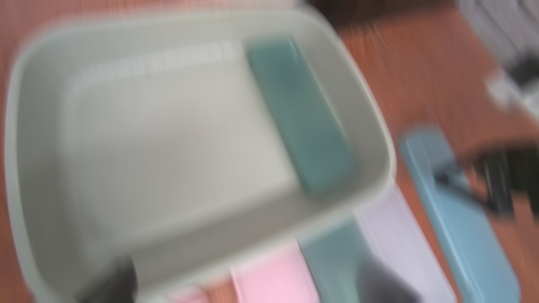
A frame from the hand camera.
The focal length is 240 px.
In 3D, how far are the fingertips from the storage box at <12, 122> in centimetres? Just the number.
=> 22.5
